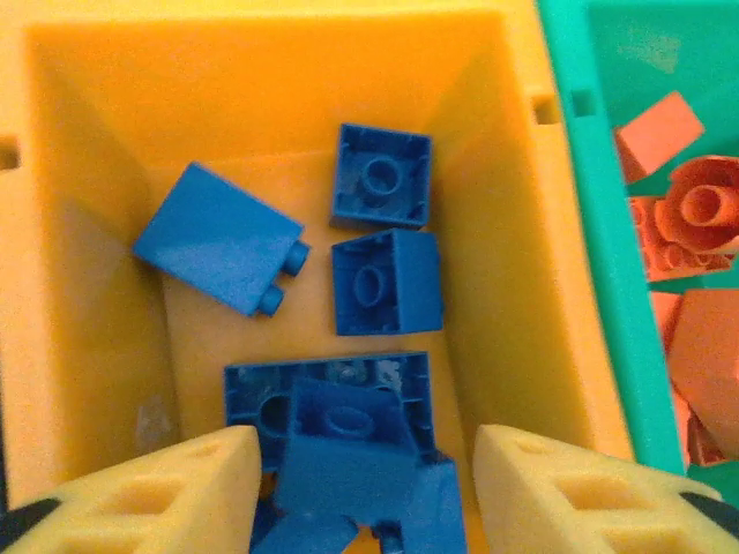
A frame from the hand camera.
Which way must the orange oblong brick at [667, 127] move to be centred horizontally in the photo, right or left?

Left.

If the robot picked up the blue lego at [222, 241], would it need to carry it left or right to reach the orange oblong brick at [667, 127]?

Right.

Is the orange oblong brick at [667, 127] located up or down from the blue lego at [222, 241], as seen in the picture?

Up.

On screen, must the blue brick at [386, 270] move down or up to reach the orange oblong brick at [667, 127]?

Up.

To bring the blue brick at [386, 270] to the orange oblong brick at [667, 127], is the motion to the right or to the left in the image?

Right.

